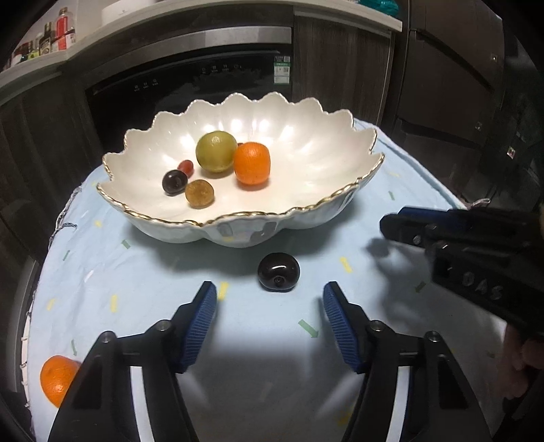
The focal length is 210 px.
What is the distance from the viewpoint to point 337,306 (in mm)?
94

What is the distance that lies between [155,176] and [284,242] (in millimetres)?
166

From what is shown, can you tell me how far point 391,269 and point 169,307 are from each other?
172mm

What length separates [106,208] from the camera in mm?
197

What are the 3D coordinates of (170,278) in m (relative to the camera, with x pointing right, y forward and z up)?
(-0.076, 0.144, -0.036)

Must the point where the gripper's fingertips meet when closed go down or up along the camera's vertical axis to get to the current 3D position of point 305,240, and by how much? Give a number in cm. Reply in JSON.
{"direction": "up", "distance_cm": 2.7}

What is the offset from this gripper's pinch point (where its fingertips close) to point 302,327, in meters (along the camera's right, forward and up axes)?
(0.021, -0.009, -0.026)

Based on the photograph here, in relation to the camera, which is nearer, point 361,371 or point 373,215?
point 361,371

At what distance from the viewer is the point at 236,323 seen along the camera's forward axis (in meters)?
0.124

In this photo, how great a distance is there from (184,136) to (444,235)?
30.0 centimetres

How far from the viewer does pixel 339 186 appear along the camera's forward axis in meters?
0.179

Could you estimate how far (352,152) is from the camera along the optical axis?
0.195 meters

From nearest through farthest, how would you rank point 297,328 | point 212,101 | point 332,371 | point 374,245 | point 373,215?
1. point 332,371
2. point 297,328
3. point 374,245
4. point 373,215
5. point 212,101

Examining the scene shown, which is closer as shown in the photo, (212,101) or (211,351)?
(211,351)

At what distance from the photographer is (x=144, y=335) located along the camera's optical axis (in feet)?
0.220

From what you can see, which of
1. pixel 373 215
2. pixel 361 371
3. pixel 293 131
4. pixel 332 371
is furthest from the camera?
pixel 293 131

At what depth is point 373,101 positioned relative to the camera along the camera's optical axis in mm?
509

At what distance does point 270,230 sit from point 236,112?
0.246 m

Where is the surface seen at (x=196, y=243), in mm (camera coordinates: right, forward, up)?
(-61, 166, -10)

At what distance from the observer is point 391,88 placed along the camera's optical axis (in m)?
0.465

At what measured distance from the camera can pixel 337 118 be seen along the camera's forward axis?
22.4 cm

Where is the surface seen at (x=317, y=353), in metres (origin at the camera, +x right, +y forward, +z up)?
(0.029, 0.109, -0.074)

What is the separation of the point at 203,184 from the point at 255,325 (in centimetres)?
12.7

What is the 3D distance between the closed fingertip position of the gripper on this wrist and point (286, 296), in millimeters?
16

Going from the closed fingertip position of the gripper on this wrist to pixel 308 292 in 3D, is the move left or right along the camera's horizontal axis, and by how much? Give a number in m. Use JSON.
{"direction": "right", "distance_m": 0.027}

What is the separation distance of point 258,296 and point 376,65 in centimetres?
68.7

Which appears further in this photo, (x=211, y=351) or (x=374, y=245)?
(x=374, y=245)
